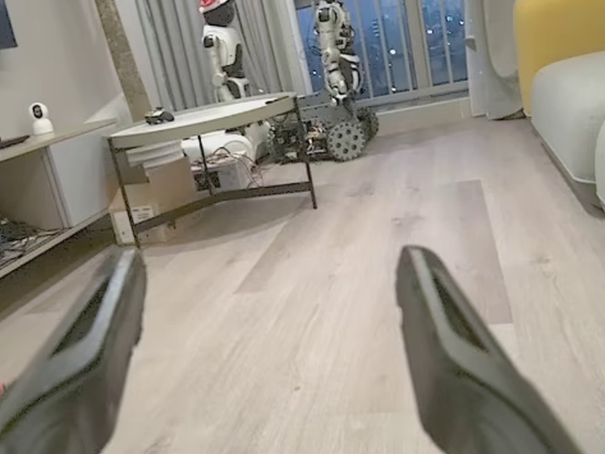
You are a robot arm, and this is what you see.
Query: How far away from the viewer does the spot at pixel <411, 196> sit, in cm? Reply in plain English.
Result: The spot at pixel <411, 196> lies at roughly 237.3 centimeters from the camera.
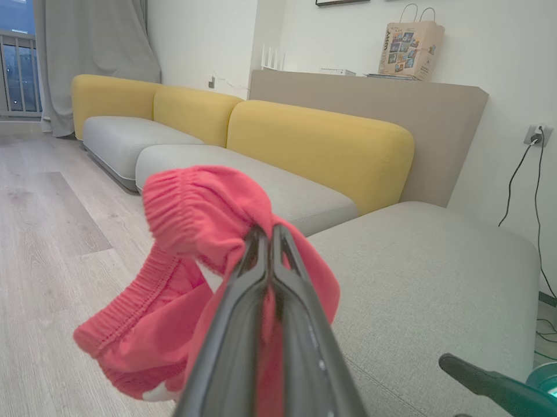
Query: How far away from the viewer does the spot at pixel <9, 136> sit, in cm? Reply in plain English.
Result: The spot at pixel <9, 136> lies at roughly 255.0 centimeters from the camera.
